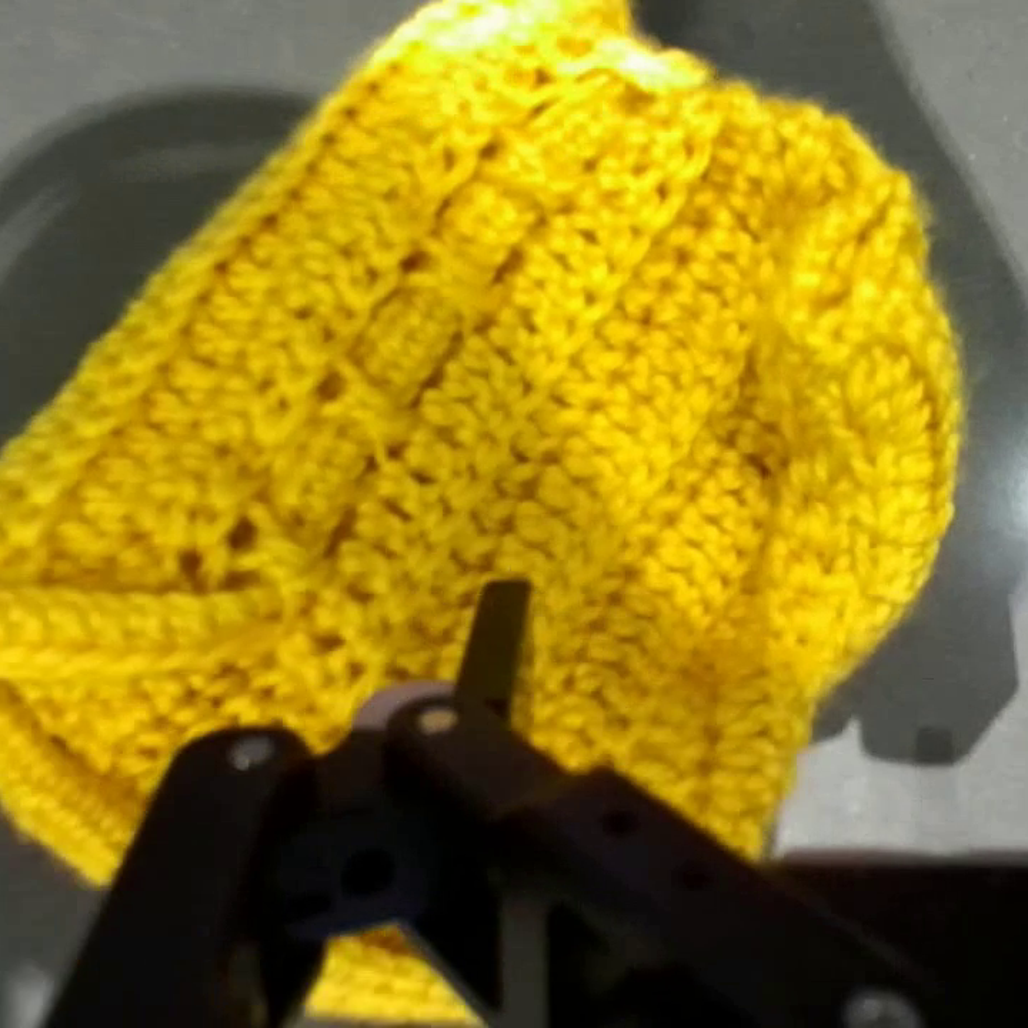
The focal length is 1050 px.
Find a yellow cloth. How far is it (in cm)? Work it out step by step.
Location: (540, 344)
Edge pixels: (182, 249), (776, 803)
Size in pixels = sqrt((776 - 182)^2 + (803 - 249)^2) = 812 px
True size: about 13.6 cm
Distance from the camera = focal length * true size / size in pixels = 1050 * 13.6 / 812 = 17.6 cm
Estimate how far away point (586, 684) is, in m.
0.176
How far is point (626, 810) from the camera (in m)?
0.093
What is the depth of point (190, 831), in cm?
9.5
